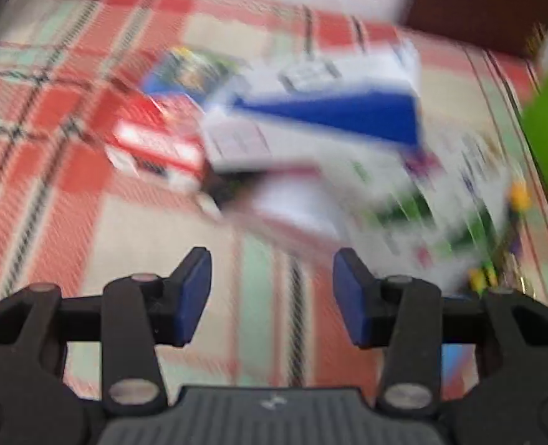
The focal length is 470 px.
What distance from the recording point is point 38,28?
0.320 meters

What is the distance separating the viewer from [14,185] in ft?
0.782

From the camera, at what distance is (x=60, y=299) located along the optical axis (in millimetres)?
90

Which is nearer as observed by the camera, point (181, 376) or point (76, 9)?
point (181, 376)

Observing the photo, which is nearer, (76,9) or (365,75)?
(365,75)

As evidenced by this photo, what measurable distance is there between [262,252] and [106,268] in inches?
3.22

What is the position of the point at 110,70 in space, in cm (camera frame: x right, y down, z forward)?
(-11.5, -10.3, 29.9)

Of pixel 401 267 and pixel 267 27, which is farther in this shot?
pixel 267 27

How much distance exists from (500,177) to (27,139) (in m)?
0.278

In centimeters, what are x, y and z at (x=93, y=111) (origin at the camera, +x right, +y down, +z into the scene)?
(-11.4, -6.7, 27.2)

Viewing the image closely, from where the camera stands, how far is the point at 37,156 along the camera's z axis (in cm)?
25.1

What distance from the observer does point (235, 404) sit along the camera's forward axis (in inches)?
2.52

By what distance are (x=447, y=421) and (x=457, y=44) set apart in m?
0.455

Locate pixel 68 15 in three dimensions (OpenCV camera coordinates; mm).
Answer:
(-174, -168, 337)

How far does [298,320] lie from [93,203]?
0.409 feet

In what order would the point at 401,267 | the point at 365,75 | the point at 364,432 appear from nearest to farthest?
the point at 364,432
the point at 401,267
the point at 365,75

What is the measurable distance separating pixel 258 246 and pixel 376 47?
0.246m

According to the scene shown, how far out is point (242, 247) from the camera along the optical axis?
24.6cm

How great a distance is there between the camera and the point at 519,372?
6.4cm

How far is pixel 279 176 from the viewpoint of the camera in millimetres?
241

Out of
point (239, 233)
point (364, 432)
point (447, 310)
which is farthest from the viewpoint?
point (239, 233)

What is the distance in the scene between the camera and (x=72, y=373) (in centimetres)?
18.8
